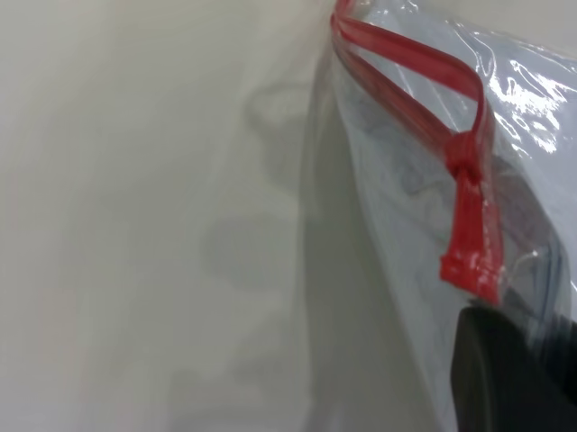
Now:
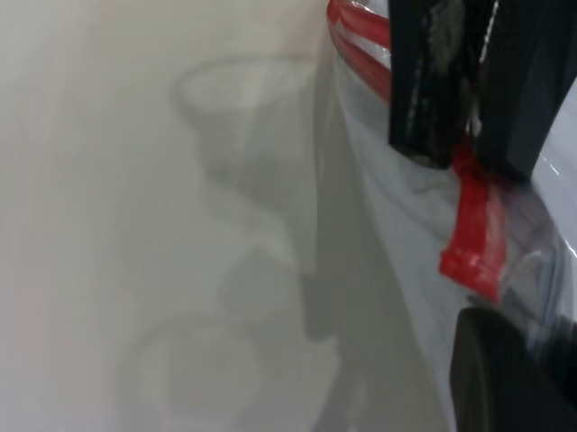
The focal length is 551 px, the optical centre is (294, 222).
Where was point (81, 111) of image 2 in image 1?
[139, 116]
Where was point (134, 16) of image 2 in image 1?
[194, 41]
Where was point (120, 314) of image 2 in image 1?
[159, 295]
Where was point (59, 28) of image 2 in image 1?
[126, 44]
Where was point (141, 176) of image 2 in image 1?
[188, 178]
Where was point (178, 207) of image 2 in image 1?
[219, 207]
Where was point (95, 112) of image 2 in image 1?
[151, 118]
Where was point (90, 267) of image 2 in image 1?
[136, 251]
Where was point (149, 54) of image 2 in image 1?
[204, 74]
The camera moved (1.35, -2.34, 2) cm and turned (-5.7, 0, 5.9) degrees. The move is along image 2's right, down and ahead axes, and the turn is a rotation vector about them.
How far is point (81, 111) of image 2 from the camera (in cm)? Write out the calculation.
Same point in image 1: (139, 116)
Lens distortion: small
With the camera's turn undone = (139, 116) rotated by (5.7, 0, -5.9) degrees = (122, 75)
Shift in x = 122 − 81 = 41 px
Pixels from centre = 122 − 294 = -172 px
Depth = (focal length × move right − pixels from centre × move ahead) / shift = (551 × 1.35 − (-172) × 2) / 41 = (743.85 − (-344)) / 41 = 1087.85 / 41 = 26.5 cm
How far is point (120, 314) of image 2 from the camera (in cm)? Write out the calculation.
Same point in image 1: (159, 295)
Lens distortion: small
With the camera's turn undone = (159, 295) rotated by (5.7, 0, -5.9) degrees = (166, 253)
Shift in y = 253 − 314 = -61 px
Pixels from centre = 253 − 222 = 31 px
Depth = (focal length × move down − pixels from centre × move ahead) / shift = (551 × (-2.34) − 31 × 2) / (-61) = (-1289.34 − 62) / (-61) = -1351.34 / (-61) = 22.2 cm
